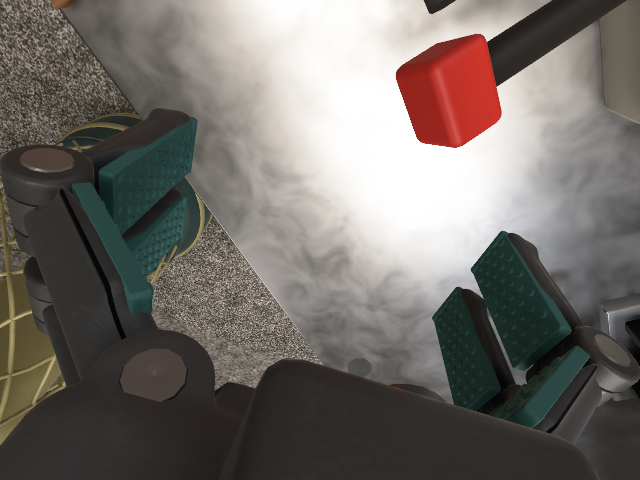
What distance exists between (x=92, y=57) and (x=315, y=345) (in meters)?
1.232

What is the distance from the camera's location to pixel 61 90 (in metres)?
1.238

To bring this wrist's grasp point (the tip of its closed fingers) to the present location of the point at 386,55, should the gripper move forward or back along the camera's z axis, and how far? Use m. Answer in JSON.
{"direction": "forward", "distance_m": 0.190}

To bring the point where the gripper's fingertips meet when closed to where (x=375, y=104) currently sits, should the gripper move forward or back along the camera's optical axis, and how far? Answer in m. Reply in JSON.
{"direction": "forward", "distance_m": 0.216}

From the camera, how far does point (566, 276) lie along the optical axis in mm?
446

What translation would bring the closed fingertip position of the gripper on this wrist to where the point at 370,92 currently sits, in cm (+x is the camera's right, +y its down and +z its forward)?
(4.5, -14.3, 21.0)

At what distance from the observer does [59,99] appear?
49.50 inches

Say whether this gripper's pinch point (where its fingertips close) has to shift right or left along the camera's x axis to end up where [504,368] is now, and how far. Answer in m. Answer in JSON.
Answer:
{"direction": "right", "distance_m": 0.056}

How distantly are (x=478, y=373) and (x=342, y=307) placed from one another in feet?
1.336

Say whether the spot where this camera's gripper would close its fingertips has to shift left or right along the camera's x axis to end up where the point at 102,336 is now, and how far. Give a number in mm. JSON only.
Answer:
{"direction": "left", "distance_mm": 39}

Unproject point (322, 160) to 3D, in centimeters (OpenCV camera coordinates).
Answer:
(0.3, -8.9, 39.1)

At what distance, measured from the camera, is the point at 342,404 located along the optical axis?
0.089ft

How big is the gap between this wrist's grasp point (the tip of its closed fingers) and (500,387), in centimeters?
7.6

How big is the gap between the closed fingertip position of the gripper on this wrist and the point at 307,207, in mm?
294

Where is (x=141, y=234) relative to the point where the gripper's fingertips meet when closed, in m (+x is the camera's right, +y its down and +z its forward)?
(-0.060, 0.001, -0.027)

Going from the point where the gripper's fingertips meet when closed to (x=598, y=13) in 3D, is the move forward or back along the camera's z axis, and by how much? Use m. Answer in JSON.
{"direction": "forward", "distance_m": 0.075}

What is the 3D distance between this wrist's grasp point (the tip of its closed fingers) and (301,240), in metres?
0.321

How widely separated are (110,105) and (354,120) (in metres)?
1.237

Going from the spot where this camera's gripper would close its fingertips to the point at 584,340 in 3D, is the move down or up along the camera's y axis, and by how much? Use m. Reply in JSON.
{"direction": "down", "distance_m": 0.028}

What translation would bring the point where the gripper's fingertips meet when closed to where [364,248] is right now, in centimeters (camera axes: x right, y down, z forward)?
(5.3, 1.4, 31.7)
